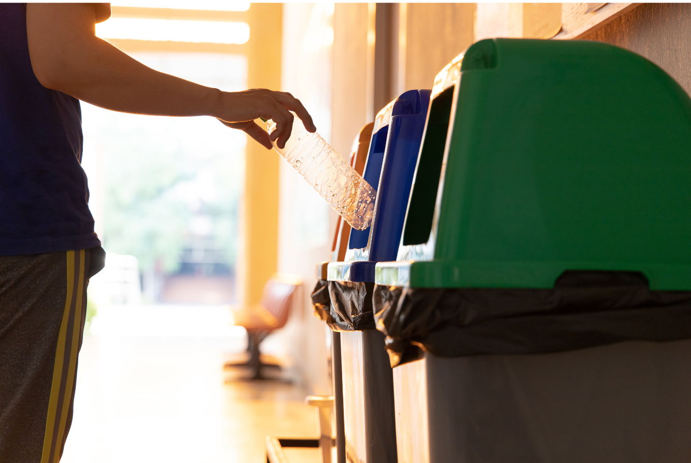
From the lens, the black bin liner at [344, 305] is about 5.5 feet away.
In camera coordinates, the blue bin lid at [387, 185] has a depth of 5.3 feet.
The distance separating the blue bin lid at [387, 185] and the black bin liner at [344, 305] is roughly 0.8 feet.
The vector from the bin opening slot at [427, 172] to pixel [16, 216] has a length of 2.2 feet.
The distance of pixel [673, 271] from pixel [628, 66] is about 1.0 feet.
